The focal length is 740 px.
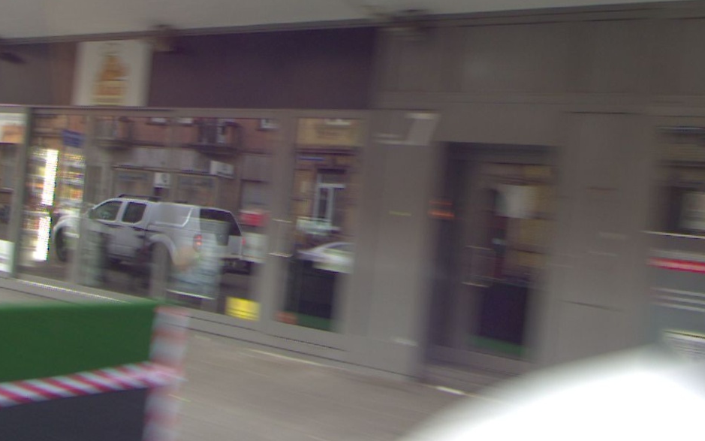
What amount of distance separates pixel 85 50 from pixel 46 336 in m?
3.80

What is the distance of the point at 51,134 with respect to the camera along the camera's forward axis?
1179cm

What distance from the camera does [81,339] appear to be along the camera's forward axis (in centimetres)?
764

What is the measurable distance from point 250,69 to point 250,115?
47 cm

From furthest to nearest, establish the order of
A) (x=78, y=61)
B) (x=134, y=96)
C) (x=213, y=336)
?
(x=78, y=61)
(x=134, y=96)
(x=213, y=336)

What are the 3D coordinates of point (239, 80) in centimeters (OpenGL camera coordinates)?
(-128, 148, -824)

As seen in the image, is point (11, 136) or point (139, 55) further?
point (11, 136)

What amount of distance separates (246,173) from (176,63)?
5927 mm

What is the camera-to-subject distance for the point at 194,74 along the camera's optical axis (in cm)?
854

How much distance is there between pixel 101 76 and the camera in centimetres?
935

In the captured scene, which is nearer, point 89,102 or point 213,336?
point 213,336

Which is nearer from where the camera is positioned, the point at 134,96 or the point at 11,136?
the point at 134,96

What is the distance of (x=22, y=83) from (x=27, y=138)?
72 centimetres

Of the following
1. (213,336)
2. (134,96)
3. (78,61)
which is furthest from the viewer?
(78,61)

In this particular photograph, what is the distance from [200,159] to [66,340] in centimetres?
778

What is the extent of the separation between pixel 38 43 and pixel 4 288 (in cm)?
323

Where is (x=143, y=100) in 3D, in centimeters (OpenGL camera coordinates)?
(-256, 138, -894)

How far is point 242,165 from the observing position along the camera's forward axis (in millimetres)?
14627

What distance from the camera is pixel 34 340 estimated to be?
24.3 ft

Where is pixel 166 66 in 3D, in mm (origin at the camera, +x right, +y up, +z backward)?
(-2233, 1737, -8758)

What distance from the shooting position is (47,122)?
11763mm

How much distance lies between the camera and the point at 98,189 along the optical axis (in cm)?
958

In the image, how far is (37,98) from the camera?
32.7ft
